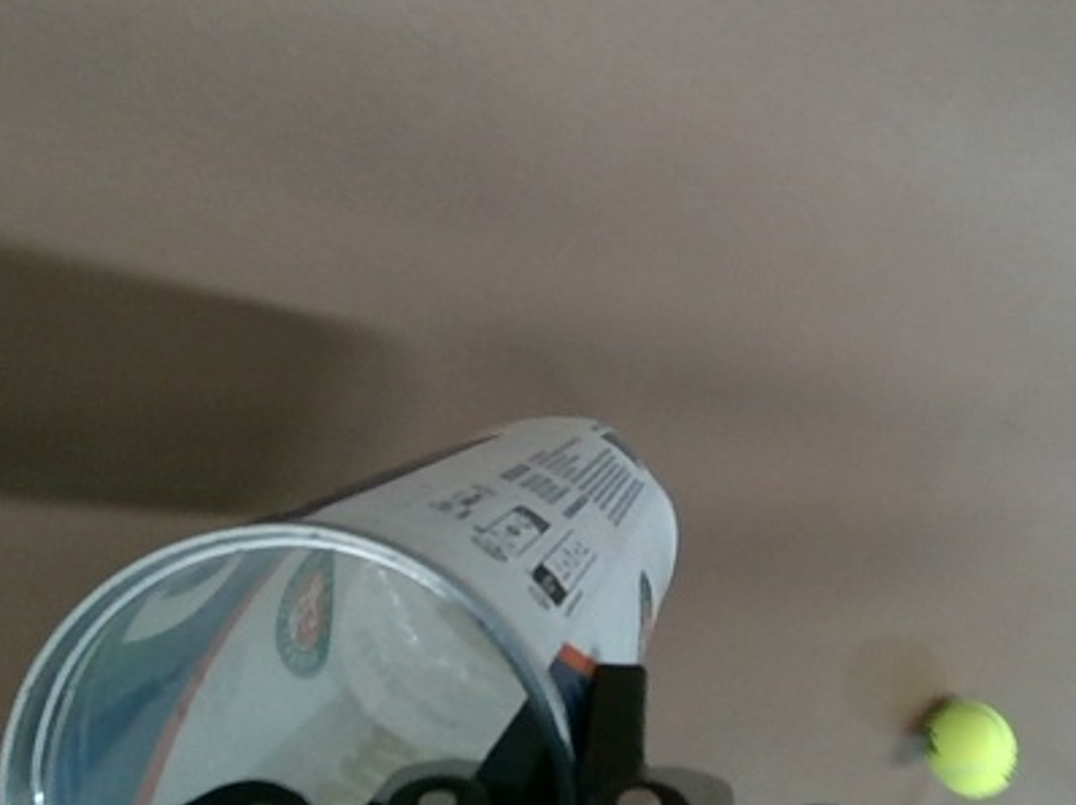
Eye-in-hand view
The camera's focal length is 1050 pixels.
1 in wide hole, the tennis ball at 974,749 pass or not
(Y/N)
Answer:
N
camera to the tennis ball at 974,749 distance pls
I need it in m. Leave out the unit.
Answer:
0.765
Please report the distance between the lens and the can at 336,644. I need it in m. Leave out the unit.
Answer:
0.220
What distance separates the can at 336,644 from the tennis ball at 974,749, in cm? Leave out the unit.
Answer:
66.2
